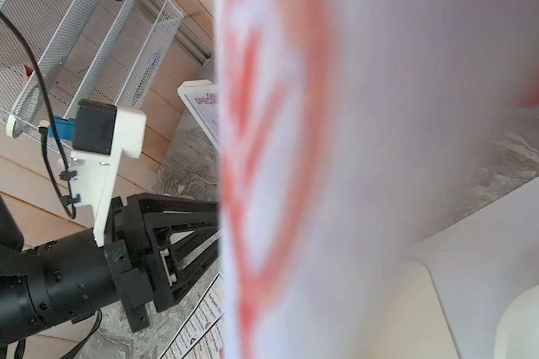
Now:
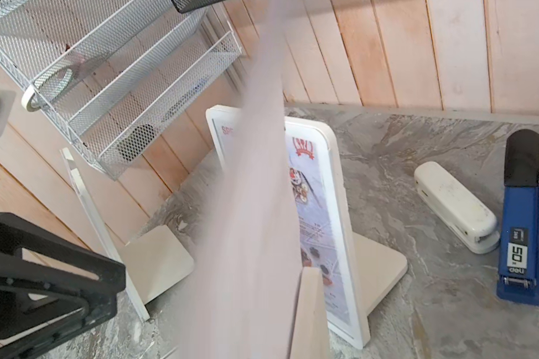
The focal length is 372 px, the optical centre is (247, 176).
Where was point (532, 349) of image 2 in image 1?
[468, 186]
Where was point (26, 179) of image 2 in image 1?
[31, 197]
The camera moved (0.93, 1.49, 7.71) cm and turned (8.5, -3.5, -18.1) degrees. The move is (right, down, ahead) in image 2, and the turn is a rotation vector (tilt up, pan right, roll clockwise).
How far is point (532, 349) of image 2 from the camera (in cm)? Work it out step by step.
Same point in image 1: (468, 186)
Lens distortion: small, but non-square pixels can throw off triangulation
Depth ≈ 29.7 cm
